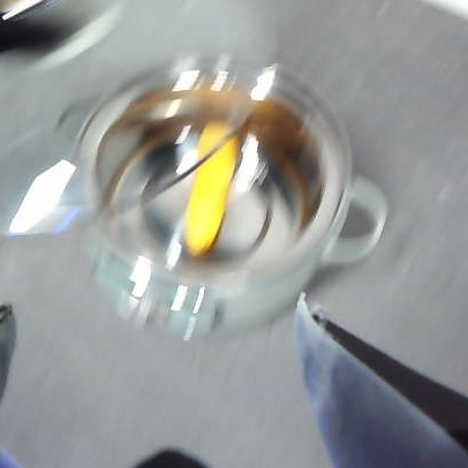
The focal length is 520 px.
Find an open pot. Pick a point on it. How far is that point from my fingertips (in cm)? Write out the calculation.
Where the fingertips would meet: at (163, 318), depth ~ 13.4 cm
Open pot: at (224, 204), depth ~ 49.8 cm
Forward = object depth - fingertip depth = 49.8 - 13.4 = 36.4 cm
Right of the fingertips ~ 5.8 cm
Down from the fingertips ~ -3.9 cm
Total distance = sqrt(forward**2 + right**2 + down**2) = sqrt(36.4**2 + 5.8**2 + (-3.9)**2) = 37.1 cm
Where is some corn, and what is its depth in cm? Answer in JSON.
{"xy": [209, 187], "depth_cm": 49.1}
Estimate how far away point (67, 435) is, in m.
0.480
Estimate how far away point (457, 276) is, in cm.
52.8
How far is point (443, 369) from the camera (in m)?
0.489
